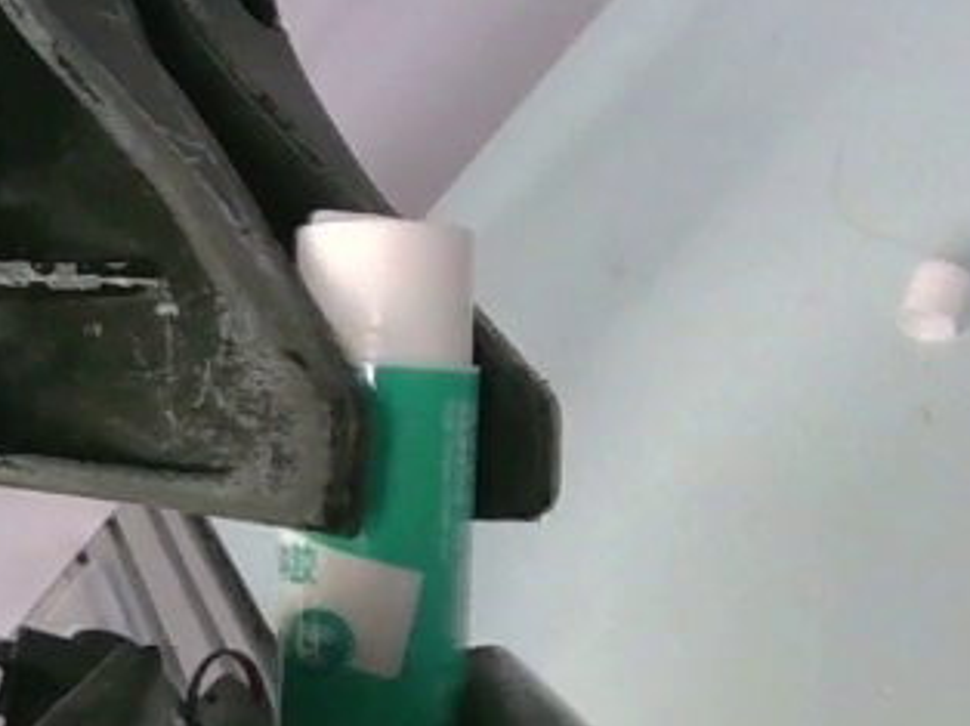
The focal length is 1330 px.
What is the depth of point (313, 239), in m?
0.130
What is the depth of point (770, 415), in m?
0.499
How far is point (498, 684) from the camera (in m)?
0.126
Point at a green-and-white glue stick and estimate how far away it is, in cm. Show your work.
Location: (372, 610)
Endpoints: (283, 595), (465, 604)
Apparent size = √((465 − 283)² + (604 − 595)²) = 182 px
Physical size ≈ 1.7 cm
Depth = focal length × physical size ÷ apparent size = 1330 × 1.7 ÷ 182 = 12.4 cm
